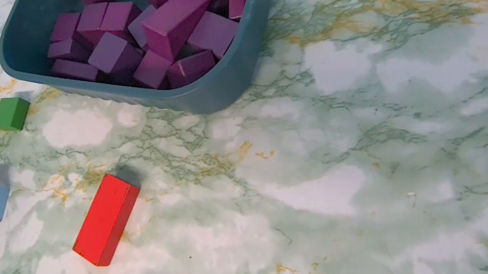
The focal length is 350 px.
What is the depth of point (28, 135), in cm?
35.3
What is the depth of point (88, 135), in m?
0.32
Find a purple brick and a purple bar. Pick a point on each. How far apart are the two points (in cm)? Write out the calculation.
Purple brick: pixel (169, 26), depth ≈ 26.2 cm
Purple bar: pixel (190, 67), depth ≈ 25.6 cm
Difference across the image ≈ 3.3 cm
Depth difference = 26.2 - 25.6 = 0.6 cm
Straight-line distance = √(difference across the image² + depth difference²) = √(3.3² + 0.6²) = 3.4 cm
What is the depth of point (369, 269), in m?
0.20
